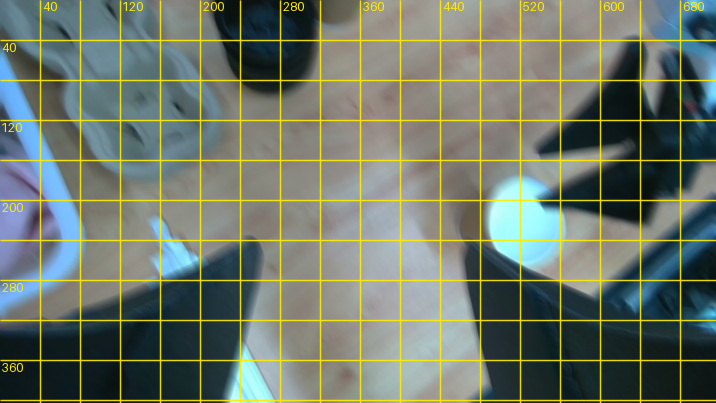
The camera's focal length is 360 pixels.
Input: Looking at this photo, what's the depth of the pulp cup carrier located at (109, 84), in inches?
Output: 12.2
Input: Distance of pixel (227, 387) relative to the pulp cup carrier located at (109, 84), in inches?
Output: 12.0
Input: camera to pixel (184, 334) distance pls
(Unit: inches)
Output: 3.5
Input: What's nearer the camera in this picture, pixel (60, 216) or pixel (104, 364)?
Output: pixel (104, 364)
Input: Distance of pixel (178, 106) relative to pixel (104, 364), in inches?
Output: 13.1
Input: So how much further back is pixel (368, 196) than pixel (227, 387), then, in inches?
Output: 11.9
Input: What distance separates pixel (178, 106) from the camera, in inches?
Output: 13.5
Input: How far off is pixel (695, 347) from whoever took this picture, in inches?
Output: 1.8
